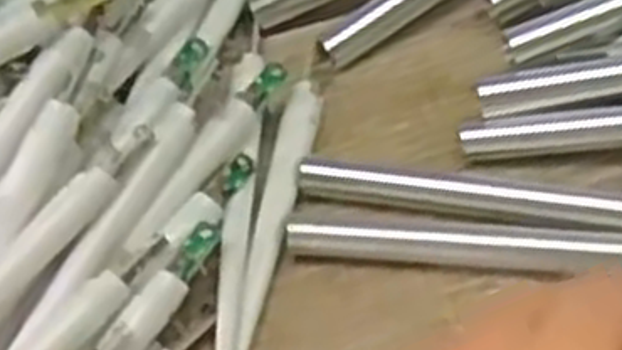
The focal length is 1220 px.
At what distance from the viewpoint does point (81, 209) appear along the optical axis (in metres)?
0.35

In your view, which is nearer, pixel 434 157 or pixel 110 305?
pixel 110 305

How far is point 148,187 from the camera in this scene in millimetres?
358

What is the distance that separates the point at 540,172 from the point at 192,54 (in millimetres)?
114

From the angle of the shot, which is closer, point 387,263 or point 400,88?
point 387,263

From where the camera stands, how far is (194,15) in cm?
40.5

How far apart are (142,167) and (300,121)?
55 mm

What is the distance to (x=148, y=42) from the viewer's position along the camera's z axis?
39.1 centimetres

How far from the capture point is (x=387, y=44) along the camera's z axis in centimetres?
41.0

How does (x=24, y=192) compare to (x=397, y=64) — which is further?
(x=397, y=64)

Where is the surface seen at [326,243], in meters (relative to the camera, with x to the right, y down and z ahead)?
(0.005, 0.020, 0.366)

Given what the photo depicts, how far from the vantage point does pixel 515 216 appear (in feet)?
1.19

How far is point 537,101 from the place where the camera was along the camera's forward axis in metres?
0.37

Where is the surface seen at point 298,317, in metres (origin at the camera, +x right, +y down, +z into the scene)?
(-0.004, 0.042, 0.359)

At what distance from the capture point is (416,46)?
0.41 metres

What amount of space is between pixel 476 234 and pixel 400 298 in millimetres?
30

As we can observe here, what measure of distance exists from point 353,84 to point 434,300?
3.35 inches

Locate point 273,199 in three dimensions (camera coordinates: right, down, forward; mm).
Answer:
(-11, 7, 371)

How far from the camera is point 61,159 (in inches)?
13.86

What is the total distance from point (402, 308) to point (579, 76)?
89mm

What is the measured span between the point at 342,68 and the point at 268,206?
0.06 m
